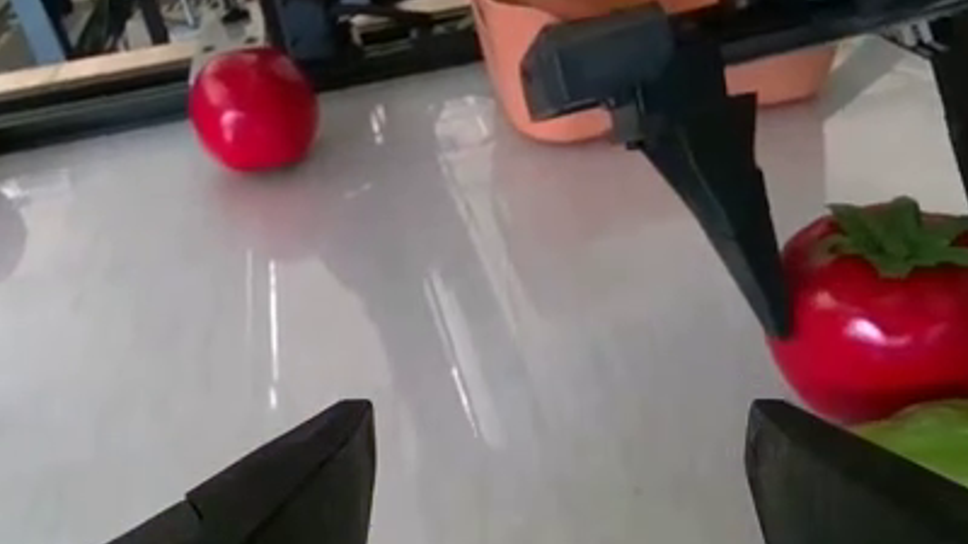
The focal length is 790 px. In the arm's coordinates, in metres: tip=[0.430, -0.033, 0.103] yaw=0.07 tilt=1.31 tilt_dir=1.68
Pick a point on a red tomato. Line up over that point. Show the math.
Red tomato: pixel (255, 100)
Where the gripper would land: below the image
Error right in the image ≈ -0.145 m
Error up in the image ≈ 0.315 m
Image right, in the arm's axes = (cos(yaw), sin(yaw)) = (cos(0.07), sin(0.07)) = (0.998, 0.070)
Image up, in the arm's axes = (-sin(yaw), cos(yaw)) = (-0.070, 0.998)
Move = error right * image right + error up * image up = -0.145 * (0.998, 0.070) + 0.315 * (-0.070, 0.998) = (-0.167, 0.304) m
Target = tip + move = (0.430, -0.033) + (-0.167, 0.304) = (0.263, 0.271) m
Distance to move = sqrt((-0.167)^2 + 0.304^2) = 0.347 m
Lined up to begin with (within 0.02 m)? 0.347 >= 0.02, so no
